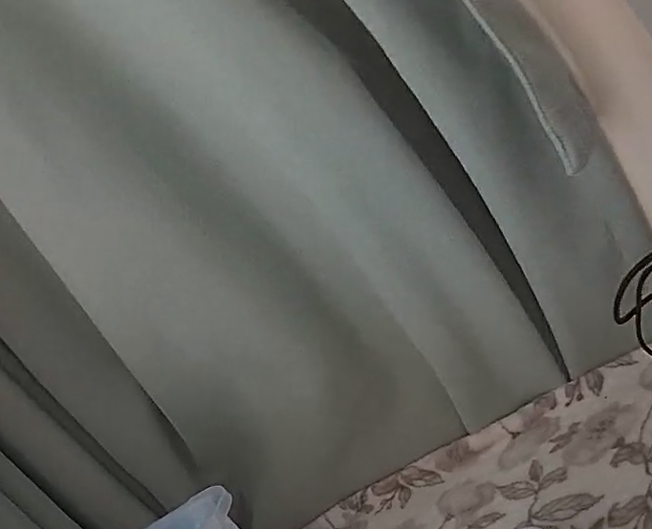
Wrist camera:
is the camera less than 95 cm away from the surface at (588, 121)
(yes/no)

yes

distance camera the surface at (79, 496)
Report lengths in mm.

576 mm

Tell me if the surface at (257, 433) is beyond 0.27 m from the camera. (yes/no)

yes

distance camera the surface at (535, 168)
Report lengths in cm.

43.3 cm

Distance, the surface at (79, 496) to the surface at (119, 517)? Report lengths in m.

0.052 m

